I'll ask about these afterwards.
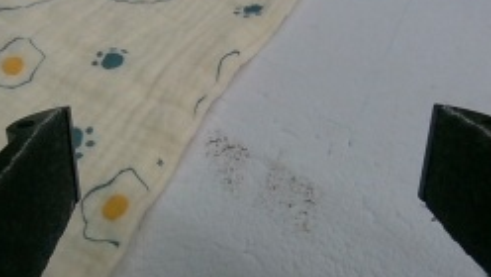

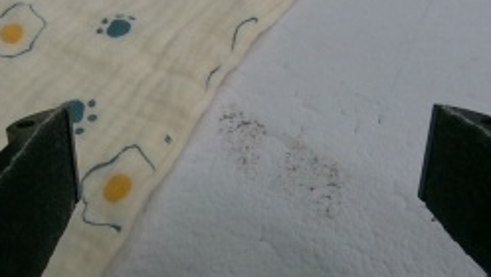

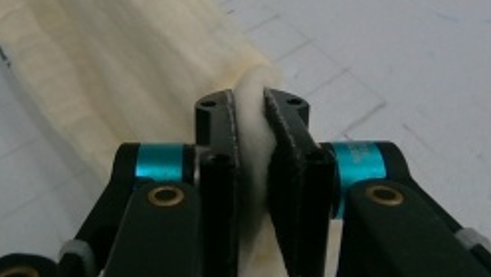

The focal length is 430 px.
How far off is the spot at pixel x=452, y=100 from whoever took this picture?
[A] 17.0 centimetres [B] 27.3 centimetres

A

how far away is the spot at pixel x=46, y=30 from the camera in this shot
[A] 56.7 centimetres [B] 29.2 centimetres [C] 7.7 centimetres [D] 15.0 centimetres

D

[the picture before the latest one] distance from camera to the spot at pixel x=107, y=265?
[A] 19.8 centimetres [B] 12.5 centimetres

B

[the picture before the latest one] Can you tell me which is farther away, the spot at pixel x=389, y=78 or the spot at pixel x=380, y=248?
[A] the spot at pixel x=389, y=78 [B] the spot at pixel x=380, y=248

A

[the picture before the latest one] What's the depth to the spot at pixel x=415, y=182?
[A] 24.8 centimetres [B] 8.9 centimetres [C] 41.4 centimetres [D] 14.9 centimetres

D

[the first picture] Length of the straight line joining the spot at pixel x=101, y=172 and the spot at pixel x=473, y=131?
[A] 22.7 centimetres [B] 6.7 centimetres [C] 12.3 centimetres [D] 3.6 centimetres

C

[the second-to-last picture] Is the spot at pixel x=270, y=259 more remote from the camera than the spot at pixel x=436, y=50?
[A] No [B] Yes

A

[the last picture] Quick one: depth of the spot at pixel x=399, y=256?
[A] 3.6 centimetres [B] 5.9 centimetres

B

